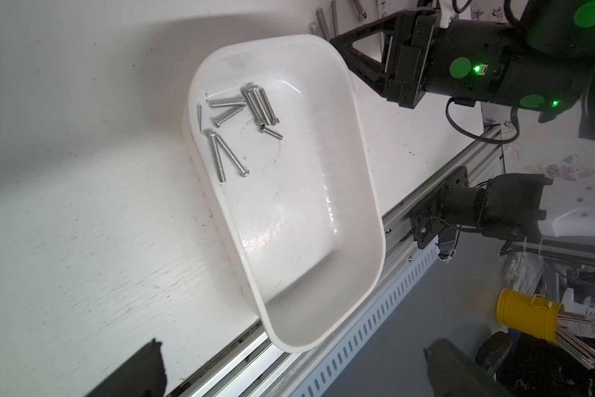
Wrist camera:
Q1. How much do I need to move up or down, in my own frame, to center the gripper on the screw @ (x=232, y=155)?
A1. In the gripper frame, the screw @ (x=232, y=155)'s up/down displacement from the approach line is 8 millimeters up.

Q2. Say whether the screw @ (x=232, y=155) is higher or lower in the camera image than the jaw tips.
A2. In the camera image, the screw @ (x=232, y=155) appears higher than the jaw tips.

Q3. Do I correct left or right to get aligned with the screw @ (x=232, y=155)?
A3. To reach the screw @ (x=232, y=155), the hand has to go left.

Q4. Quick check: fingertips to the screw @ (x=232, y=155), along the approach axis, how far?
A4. Ignoring sideways offset, the screw @ (x=232, y=155) is ahead of the fingertips along the tool axis by 179 millimeters.

